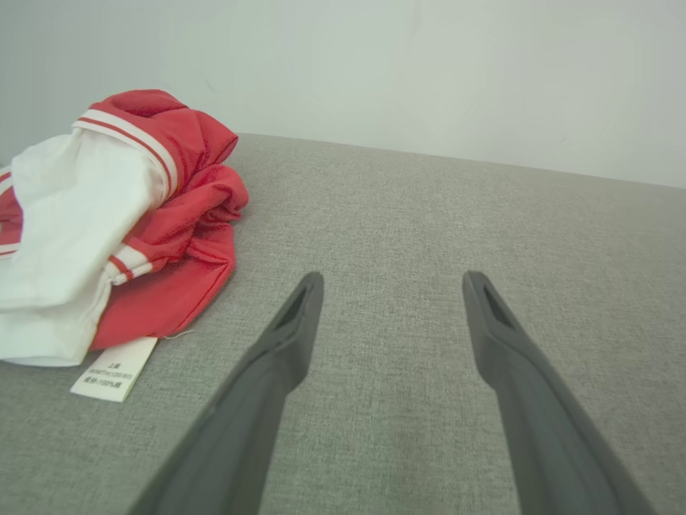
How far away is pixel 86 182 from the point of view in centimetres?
22.0

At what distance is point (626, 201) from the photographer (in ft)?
1.05

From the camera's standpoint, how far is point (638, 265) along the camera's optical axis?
0.753 feet

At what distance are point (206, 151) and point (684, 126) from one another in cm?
71.5

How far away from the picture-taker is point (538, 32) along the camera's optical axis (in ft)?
1.54

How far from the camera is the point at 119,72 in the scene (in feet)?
1.98

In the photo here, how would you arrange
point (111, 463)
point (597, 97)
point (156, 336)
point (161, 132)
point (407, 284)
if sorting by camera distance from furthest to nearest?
point (597, 97) > point (161, 132) > point (407, 284) > point (156, 336) > point (111, 463)

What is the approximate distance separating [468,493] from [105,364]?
17.8cm

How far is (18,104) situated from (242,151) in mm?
565

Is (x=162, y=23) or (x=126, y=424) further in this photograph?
(x=162, y=23)

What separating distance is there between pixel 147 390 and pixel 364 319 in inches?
4.33

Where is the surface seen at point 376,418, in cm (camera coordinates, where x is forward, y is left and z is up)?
(15.4, -1.5, -7.4)

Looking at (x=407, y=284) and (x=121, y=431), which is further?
(x=407, y=284)

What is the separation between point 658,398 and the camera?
6.01 inches

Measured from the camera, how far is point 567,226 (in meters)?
0.27

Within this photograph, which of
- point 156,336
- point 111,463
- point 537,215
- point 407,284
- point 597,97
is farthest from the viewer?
point 597,97

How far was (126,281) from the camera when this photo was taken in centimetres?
19.1

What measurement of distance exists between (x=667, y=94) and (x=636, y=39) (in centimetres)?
10.6

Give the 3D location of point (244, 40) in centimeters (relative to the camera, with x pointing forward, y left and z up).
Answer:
(54.8, 14.8, 32.9)

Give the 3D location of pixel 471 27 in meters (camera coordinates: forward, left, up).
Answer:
(0.485, -0.186, 0.336)

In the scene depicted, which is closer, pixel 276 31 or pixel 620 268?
pixel 620 268

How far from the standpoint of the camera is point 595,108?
50.5cm

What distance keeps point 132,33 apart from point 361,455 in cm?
68.7
